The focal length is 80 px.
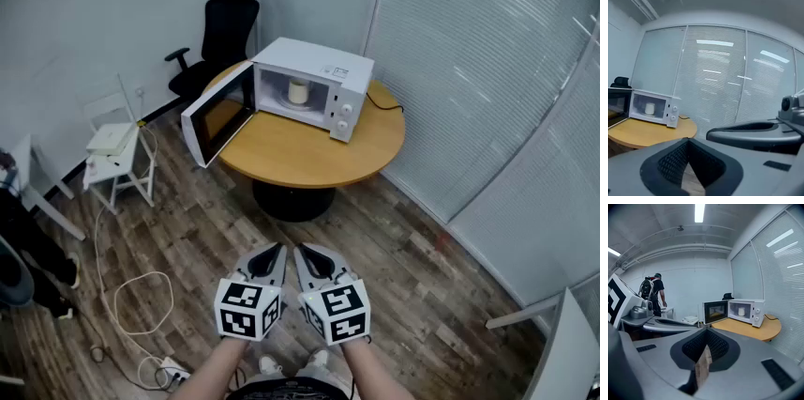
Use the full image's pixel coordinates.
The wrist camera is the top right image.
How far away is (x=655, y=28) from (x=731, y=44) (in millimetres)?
1754

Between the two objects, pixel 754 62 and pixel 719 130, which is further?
pixel 754 62

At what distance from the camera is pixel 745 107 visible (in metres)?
1.309

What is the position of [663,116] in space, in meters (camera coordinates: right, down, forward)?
(-0.348, 0.157, 0.640)

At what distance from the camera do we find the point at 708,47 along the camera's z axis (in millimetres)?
1364

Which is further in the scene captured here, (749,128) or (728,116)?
(728,116)

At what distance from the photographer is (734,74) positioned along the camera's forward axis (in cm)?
133.7

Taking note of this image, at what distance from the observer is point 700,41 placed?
1.371 meters

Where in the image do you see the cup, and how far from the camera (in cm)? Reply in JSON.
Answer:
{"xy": [649, 107], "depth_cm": 63.5}

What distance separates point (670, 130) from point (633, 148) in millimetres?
332

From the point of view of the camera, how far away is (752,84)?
1.309 metres

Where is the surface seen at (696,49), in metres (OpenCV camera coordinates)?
(-0.148, -0.878, 1.376)

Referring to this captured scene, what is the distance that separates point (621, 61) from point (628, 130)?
1.964 metres

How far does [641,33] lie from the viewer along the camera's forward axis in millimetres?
1452

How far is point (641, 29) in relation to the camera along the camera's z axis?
145.6 centimetres

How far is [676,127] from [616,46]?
2.172 meters

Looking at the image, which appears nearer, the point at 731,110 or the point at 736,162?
the point at 736,162

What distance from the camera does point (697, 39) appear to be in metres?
1.374
